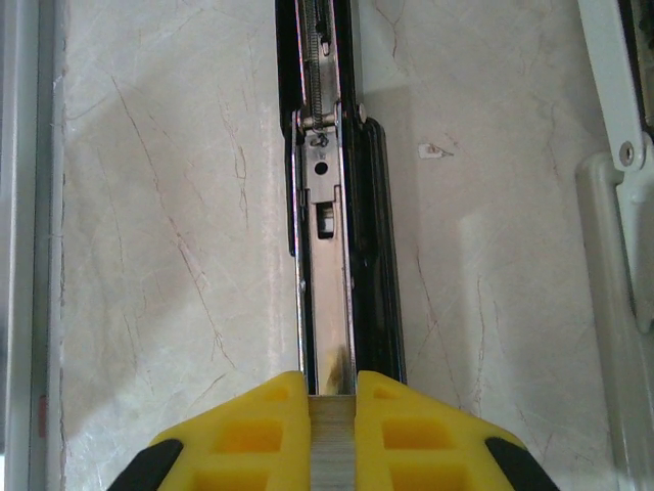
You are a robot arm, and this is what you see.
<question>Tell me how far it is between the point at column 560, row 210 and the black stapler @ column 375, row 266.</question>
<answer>60 millimeters</answer>
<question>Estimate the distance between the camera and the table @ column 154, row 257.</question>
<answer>165 millimeters</answer>
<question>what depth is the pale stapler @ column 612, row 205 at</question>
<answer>109 millimeters</answer>
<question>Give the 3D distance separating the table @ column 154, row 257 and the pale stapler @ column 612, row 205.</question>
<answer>159 millimeters</answer>
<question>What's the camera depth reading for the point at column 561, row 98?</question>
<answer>123 millimeters</answer>
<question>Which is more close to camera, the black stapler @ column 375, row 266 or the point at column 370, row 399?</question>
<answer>the point at column 370, row 399</answer>
